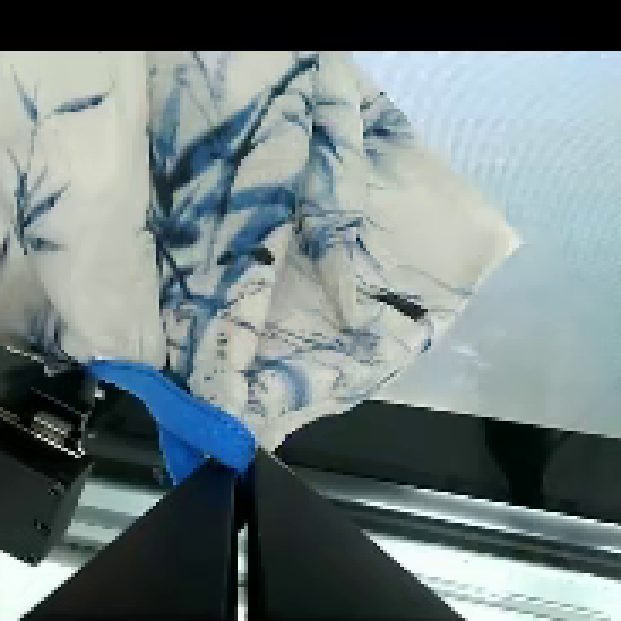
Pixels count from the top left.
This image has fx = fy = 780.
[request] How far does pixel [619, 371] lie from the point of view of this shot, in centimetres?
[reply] 33.8 cm.
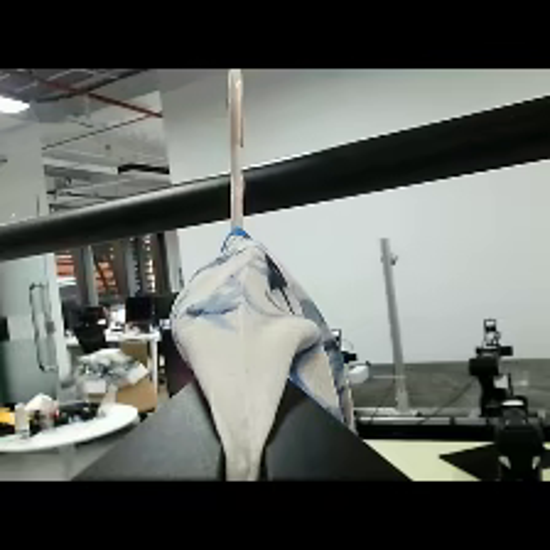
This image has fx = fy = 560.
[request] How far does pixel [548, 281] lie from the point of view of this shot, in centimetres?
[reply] 279.8 cm.
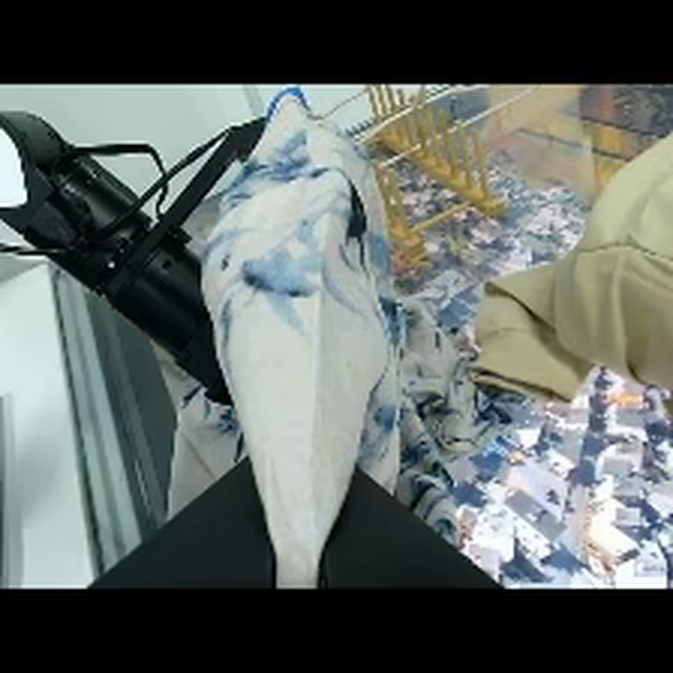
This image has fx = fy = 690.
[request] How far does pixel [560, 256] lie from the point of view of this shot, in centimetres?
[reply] 74.8 cm.
